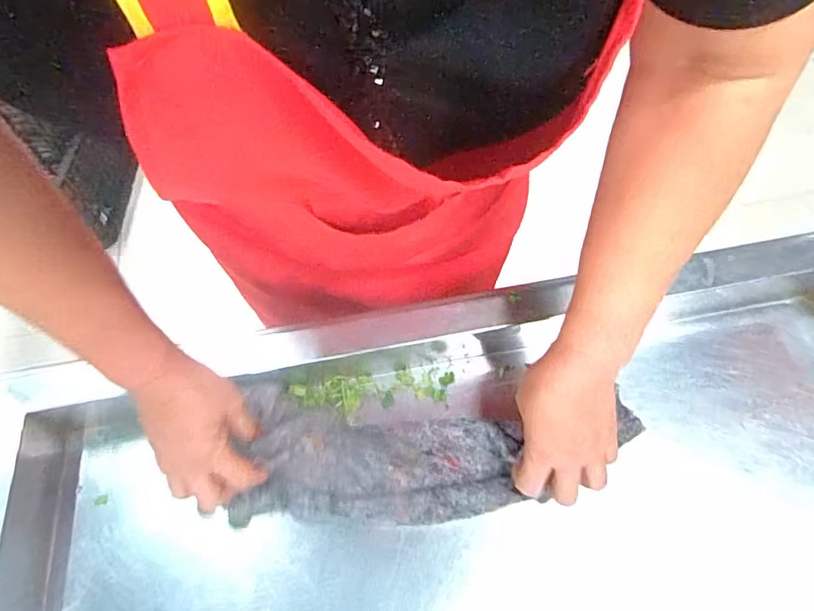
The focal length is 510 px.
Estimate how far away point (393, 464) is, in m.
0.43
